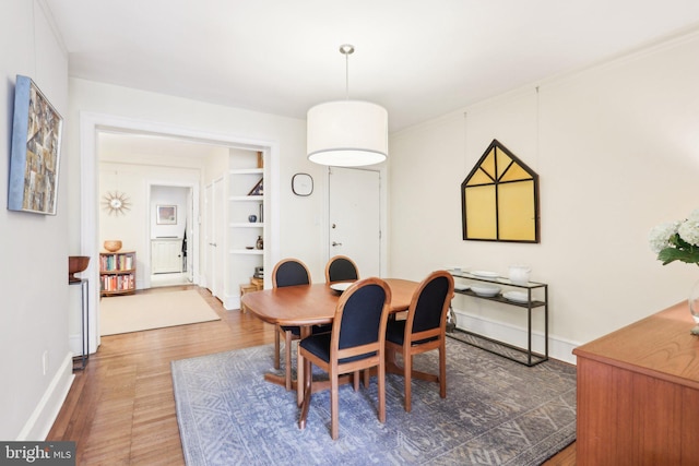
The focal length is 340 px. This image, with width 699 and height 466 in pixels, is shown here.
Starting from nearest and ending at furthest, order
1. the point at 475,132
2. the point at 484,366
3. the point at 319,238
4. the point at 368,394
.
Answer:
the point at 368,394 → the point at 484,366 → the point at 475,132 → the point at 319,238

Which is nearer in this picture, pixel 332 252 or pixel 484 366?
pixel 484 366

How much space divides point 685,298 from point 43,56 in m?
4.46

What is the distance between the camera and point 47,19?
7.03 feet

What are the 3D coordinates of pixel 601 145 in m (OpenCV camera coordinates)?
(2.04, -0.71, 2.76)

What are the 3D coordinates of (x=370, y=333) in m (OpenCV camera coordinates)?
(0.13, 0.60, 2.02)

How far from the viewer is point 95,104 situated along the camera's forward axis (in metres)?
3.20

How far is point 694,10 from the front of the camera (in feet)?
6.89

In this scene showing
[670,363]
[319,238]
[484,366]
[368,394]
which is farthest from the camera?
[319,238]

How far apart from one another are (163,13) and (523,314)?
3.80 m

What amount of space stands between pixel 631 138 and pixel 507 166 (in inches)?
39.4

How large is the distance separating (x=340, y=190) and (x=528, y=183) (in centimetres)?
235

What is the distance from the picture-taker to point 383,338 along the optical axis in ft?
6.82

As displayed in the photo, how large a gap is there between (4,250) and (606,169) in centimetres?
382

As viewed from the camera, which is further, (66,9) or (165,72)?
(165,72)

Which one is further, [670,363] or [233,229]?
[233,229]

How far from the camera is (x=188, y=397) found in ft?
7.69

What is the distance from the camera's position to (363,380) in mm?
2627

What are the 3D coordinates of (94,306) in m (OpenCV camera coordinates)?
(-2.44, 0.70, 3.25)

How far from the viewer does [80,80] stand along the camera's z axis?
10.3 ft

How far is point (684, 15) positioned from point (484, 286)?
244 centimetres

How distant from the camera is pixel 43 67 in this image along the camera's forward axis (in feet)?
6.80

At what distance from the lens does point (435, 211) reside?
425cm
